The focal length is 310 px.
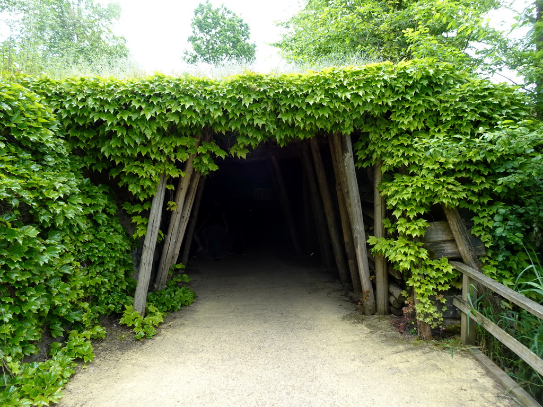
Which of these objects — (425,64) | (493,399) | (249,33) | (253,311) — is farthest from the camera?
(249,33)

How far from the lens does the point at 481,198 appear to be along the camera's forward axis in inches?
129

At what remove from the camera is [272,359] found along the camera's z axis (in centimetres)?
328

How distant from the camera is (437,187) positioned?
3.31 meters

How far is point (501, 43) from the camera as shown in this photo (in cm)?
421

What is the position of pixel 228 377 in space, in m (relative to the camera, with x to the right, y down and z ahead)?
(-0.41, 1.66, 2.94)

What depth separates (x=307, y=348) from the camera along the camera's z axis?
11.4 ft

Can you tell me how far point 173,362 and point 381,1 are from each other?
30.4 ft

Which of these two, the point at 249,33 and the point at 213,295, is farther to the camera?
the point at 249,33

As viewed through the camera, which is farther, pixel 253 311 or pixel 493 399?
pixel 253 311

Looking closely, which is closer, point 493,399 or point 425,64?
point 493,399

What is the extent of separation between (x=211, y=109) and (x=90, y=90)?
4.56 feet

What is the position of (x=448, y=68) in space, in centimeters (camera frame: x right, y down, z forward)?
(202, -155, 353)

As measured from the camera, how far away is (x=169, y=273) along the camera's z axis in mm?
4973

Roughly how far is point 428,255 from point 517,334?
1050 millimetres

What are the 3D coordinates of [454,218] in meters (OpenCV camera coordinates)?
(2.04, 0.16, 3.44)

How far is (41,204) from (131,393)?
189 cm

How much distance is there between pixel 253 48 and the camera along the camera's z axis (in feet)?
89.4

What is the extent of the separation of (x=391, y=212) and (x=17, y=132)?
417 cm

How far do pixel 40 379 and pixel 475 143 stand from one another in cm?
446

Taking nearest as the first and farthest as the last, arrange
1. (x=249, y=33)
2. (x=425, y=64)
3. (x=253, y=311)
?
(x=425, y=64) < (x=253, y=311) < (x=249, y=33)

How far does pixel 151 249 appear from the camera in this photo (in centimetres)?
419

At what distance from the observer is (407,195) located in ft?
11.3
